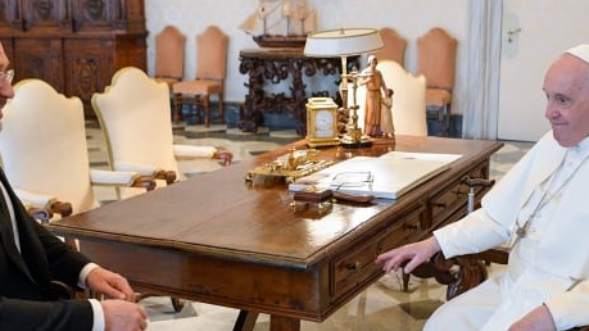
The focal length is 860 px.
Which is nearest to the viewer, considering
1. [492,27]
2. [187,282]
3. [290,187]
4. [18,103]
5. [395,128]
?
[187,282]

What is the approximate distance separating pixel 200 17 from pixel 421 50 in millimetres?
2938

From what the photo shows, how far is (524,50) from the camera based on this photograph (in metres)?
8.94

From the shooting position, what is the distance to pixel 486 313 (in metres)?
2.56

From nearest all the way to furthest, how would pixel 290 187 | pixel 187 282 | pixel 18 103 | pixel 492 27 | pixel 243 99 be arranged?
pixel 187 282, pixel 290 187, pixel 18 103, pixel 492 27, pixel 243 99

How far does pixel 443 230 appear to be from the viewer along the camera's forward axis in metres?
2.69

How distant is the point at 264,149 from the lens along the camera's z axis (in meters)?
8.76

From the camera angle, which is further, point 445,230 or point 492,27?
point 492,27

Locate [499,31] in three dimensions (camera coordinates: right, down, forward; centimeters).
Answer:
(213, -139, 899)

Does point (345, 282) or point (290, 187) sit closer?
point (345, 282)

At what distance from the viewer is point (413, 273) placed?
177 inches

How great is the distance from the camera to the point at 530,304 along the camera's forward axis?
239cm

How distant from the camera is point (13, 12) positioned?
36.4 ft

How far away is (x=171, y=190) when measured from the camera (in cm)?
311

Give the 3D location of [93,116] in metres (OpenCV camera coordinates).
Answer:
(-2.62, -0.64, 11.15)

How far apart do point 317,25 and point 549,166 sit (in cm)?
754

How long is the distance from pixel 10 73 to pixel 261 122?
8067 millimetres

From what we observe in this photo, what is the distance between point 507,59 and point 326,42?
566cm

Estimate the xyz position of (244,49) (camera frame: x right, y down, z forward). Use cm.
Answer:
(-60, -139, 1036)

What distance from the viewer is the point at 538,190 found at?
8.43ft

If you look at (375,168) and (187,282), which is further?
(375,168)

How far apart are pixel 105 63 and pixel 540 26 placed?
5.11m

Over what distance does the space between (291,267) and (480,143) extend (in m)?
2.10
